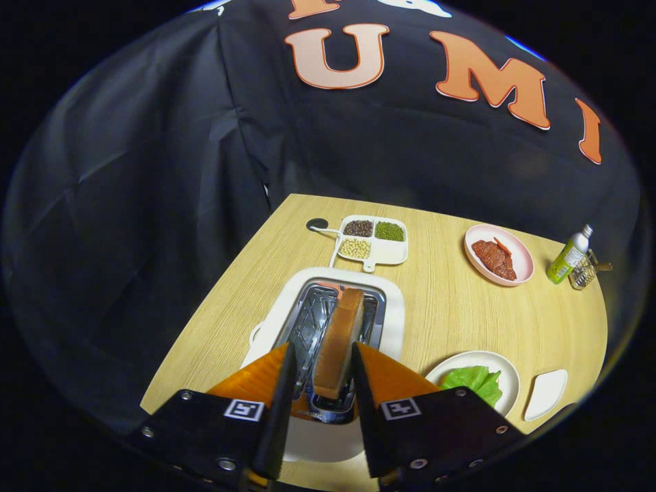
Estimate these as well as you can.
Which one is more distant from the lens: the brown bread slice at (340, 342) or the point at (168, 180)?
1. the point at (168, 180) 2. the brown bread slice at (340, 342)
1.

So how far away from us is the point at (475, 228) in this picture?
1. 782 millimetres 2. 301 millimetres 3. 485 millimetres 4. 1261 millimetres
3.

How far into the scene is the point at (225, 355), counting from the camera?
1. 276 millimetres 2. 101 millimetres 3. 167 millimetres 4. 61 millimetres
1.

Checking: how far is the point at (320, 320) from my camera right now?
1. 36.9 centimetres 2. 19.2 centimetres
2.

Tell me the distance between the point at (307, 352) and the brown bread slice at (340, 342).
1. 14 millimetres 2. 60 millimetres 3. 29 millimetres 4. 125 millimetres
2.

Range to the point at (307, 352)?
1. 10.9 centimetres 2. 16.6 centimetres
2.

